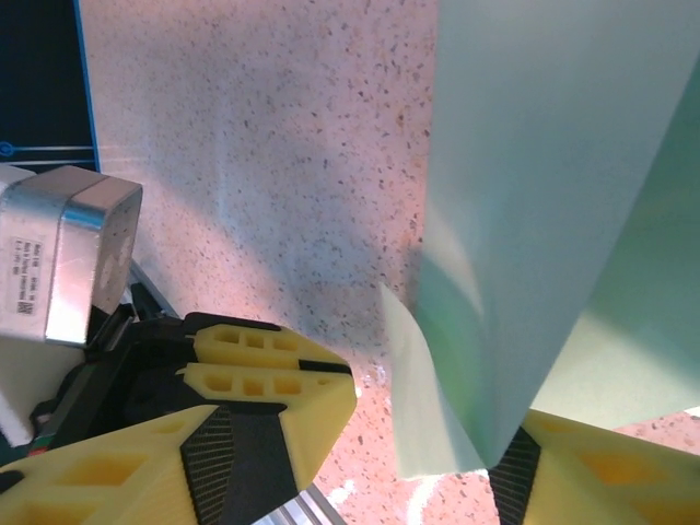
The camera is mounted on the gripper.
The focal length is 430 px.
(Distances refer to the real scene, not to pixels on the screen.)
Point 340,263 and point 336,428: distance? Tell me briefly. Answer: 7.2cm
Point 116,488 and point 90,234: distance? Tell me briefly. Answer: 6.7cm
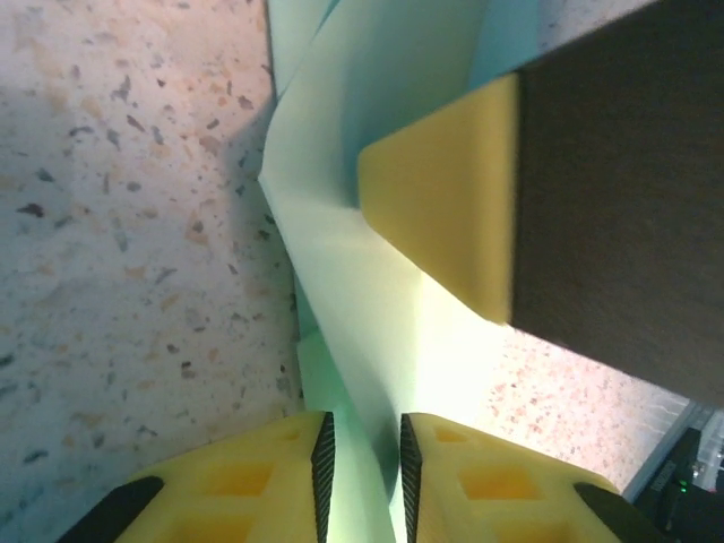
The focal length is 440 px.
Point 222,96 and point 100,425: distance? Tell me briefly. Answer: 5.8cm
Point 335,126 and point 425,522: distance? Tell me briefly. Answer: 7.4cm
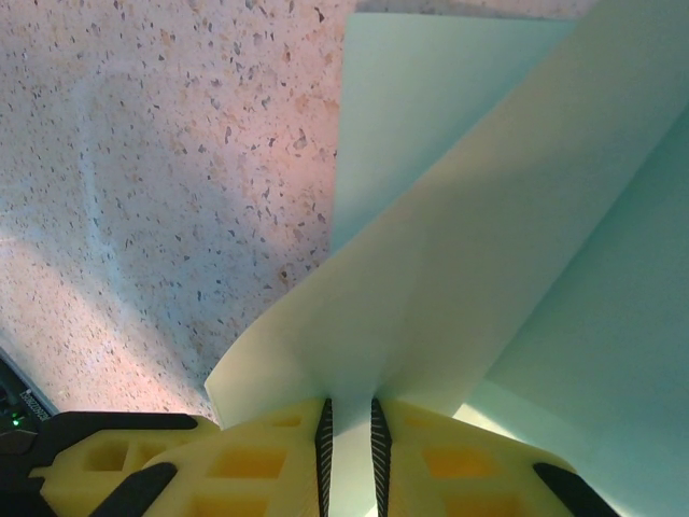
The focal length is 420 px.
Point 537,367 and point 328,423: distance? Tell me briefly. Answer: 4.3cm
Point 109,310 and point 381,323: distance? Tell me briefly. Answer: 17.6cm
